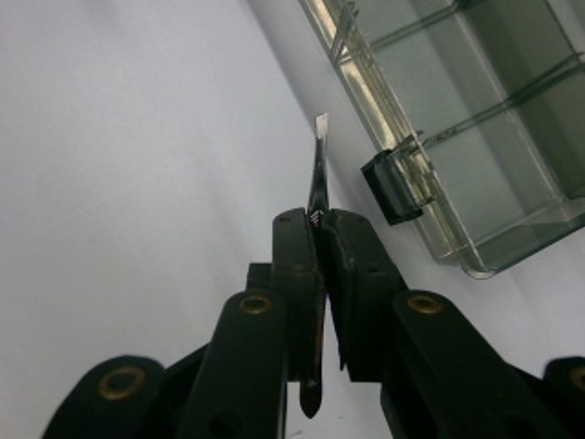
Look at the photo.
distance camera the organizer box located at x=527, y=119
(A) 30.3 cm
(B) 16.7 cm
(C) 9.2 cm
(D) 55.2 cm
B
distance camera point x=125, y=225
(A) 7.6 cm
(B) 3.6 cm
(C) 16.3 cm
C
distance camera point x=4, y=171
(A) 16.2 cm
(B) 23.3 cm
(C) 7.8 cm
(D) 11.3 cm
A
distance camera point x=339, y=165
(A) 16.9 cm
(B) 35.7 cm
A
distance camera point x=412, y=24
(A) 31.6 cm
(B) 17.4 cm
B
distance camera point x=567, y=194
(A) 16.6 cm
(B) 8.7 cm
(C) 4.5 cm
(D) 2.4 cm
A
